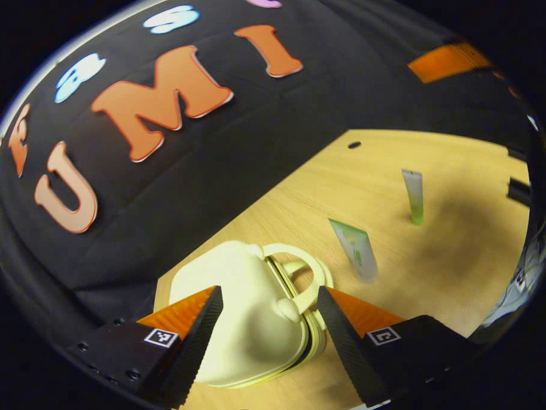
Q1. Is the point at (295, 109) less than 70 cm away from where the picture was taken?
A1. yes

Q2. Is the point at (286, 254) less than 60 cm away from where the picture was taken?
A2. yes

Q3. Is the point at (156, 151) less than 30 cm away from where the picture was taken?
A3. no

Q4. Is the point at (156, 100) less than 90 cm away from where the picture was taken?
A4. yes

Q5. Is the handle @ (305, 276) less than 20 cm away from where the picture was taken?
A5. no

